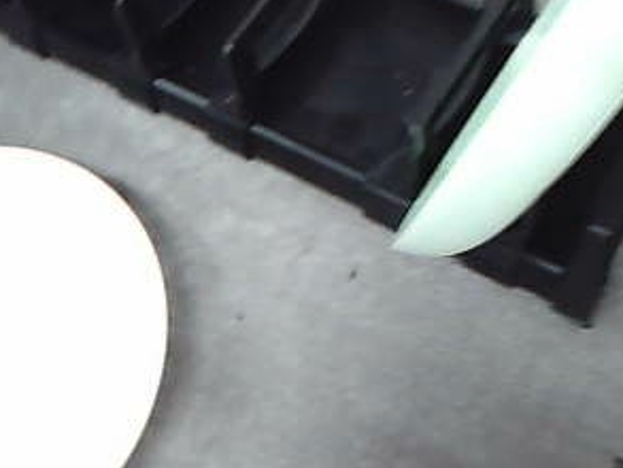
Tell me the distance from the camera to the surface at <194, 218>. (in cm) 44.4cm.
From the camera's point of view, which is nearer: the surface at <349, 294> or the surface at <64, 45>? Pretty sure it's the surface at <349, 294>.
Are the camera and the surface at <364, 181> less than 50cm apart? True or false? true
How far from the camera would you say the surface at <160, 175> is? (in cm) Estimated at 45.8cm.
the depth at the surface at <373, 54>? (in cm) It's 46.2cm away.
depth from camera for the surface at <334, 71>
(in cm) I'd say 46.0cm.
